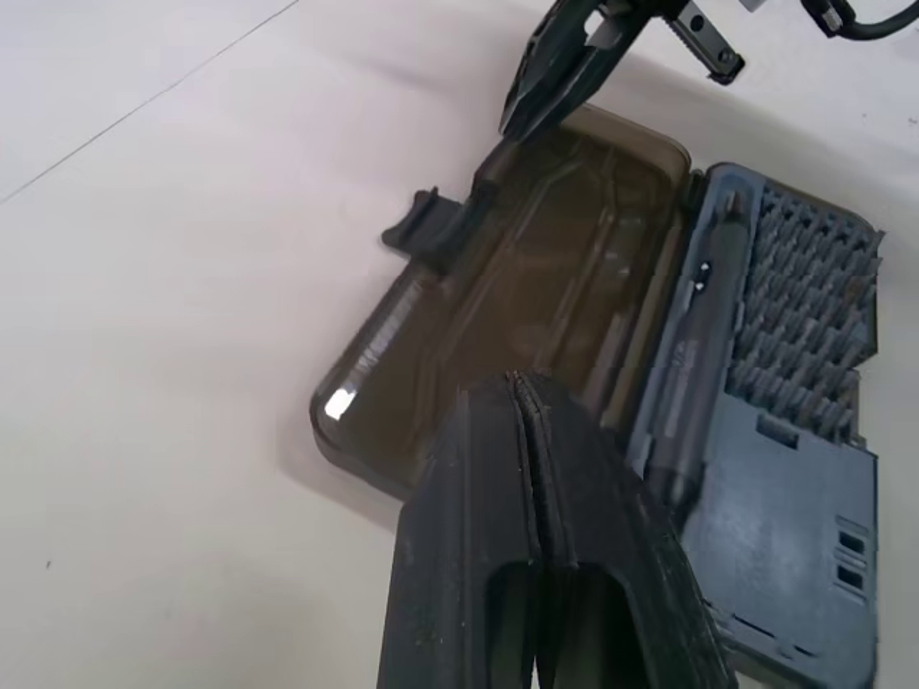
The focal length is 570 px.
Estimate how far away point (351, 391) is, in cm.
18.3
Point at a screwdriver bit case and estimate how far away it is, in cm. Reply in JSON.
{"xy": [572, 266], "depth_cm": 22.7}
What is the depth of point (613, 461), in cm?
6.9
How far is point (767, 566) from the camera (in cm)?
16.5
